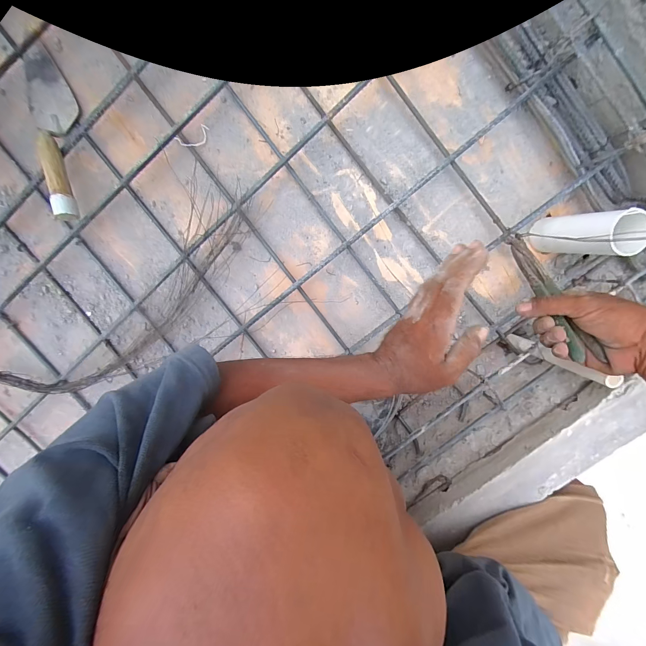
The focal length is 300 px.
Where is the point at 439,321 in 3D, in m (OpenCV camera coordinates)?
(0.123, -0.001, 0.316)

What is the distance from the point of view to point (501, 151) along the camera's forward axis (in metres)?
0.507

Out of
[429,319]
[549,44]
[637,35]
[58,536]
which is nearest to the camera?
[58,536]

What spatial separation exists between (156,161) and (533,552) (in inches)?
32.72

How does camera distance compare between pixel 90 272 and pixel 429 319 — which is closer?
pixel 429 319

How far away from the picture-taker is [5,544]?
13.6 centimetres

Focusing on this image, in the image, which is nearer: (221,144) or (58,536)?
(58,536)

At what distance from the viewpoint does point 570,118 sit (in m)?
0.473

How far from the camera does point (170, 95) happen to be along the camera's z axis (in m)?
0.504

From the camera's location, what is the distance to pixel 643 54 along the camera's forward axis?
0.384 metres

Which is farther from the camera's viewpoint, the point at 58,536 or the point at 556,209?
the point at 556,209

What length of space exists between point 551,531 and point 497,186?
53.5 cm

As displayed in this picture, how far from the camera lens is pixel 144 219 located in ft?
1.736

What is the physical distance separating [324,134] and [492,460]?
0.590m

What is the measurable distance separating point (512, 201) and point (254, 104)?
0.471 meters

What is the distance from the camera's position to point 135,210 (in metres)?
0.526

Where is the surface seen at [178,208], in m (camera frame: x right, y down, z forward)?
(-0.254, -0.201, 0.525)

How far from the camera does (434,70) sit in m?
0.489

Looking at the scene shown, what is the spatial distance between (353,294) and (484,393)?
0.297m

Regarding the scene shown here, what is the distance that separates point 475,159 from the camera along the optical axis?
504mm

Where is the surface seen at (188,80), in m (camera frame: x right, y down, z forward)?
(-0.225, -0.408, 0.503)

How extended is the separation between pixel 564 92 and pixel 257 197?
50.8 centimetres

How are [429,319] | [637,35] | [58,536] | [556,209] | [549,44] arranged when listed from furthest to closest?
[556,209] > [549,44] > [637,35] > [429,319] > [58,536]
